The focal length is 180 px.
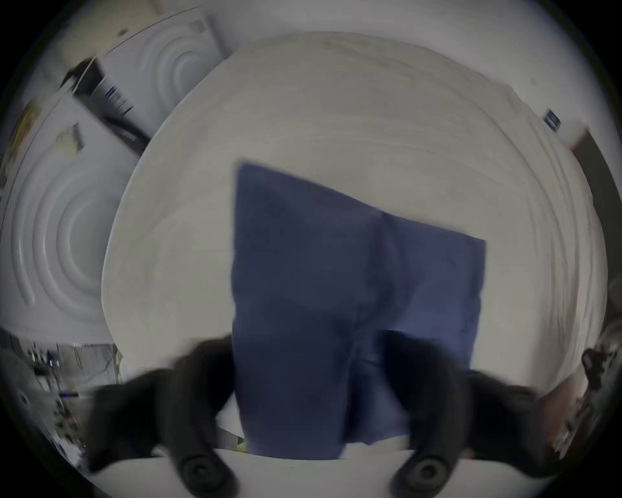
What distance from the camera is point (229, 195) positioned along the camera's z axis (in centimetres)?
18.8

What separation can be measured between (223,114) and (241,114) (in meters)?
0.038

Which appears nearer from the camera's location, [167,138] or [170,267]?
[170,267]

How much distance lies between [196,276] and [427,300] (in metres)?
0.222

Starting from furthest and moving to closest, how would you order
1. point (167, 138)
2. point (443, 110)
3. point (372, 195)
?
point (167, 138), point (443, 110), point (372, 195)

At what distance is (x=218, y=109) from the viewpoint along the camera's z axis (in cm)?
23.2

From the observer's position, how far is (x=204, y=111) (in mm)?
238

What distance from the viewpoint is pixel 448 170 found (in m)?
0.175

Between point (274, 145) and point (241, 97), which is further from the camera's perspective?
point (241, 97)

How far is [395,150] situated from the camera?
18.4 centimetres

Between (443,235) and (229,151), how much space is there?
264mm

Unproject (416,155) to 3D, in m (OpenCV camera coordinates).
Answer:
(0.127, -0.114, 0.181)

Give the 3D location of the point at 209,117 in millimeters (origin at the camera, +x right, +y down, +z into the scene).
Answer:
(-174, -226, 230)

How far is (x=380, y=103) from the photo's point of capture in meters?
0.204

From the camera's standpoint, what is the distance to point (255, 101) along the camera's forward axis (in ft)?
0.738

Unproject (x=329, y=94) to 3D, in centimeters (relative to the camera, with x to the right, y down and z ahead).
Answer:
(2.7, -23.4, 21.4)

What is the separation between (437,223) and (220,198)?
0.238 m

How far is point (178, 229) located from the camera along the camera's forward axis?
18.6cm

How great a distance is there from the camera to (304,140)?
196mm

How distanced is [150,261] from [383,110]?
37.9 centimetres

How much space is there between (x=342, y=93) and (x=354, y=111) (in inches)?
2.08

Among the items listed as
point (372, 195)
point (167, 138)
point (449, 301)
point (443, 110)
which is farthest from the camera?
point (167, 138)
